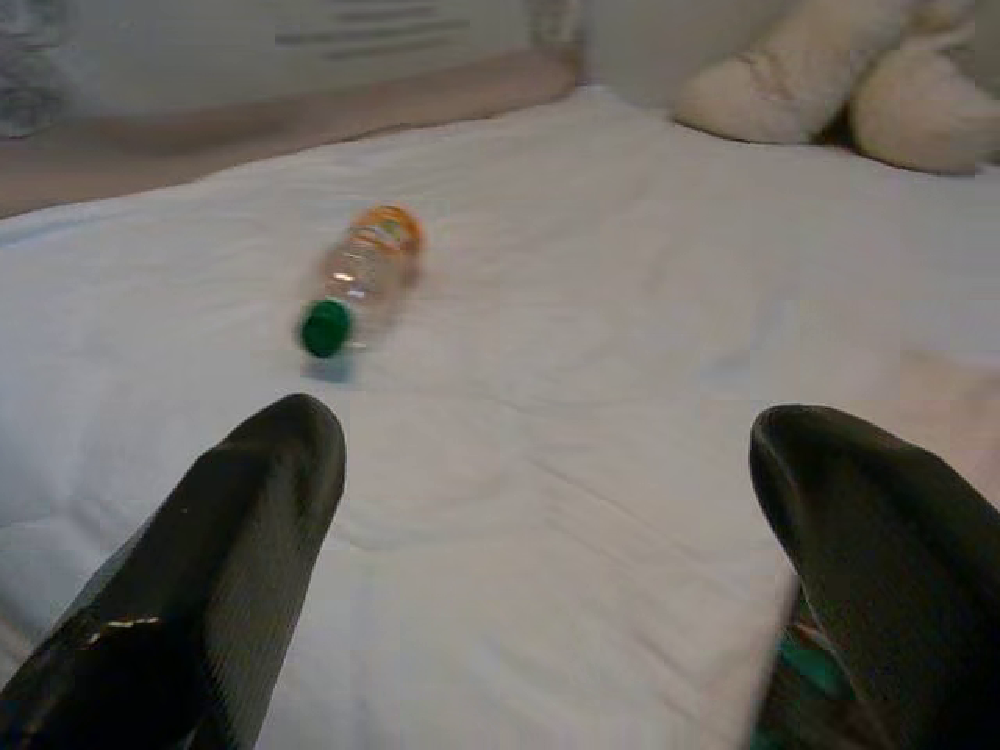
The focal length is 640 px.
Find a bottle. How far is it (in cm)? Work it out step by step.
Location: (369, 266)
Edge pixels: (324, 262), (397, 305)
Apparent size = sqrt((397 - 324)^2 + (305 - 262)^2) = 85 px
Physical size: about 6.1 cm
Depth = focal length * physical size / apparent size = 640 * 6.1 / 85 = 45.9 cm
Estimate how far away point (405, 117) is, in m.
0.869
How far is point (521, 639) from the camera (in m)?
0.269
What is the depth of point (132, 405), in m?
0.357
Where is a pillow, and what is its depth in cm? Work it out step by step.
Location: (922, 117)
Edge pixels: (925, 35), (925, 171)
Apparent size = 171 - 35 = 136 px
Physical size: about 19.7 cm
Depth = focal length * physical size / apparent size = 640 * 19.7 / 136 = 92.7 cm
